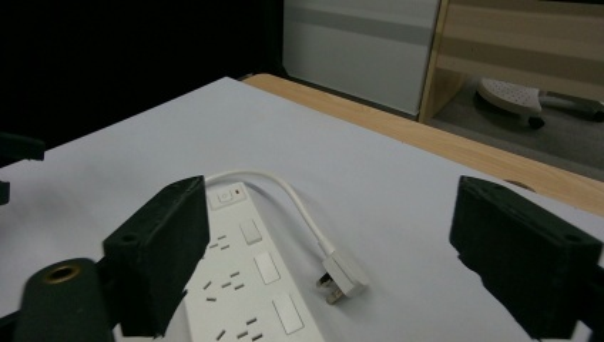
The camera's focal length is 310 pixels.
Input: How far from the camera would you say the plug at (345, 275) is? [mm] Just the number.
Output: 241
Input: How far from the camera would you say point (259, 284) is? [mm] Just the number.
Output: 249
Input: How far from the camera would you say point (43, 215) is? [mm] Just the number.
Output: 358
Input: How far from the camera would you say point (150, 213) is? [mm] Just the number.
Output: 73
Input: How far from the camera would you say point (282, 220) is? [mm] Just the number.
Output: 333
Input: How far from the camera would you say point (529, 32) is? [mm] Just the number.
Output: 1072
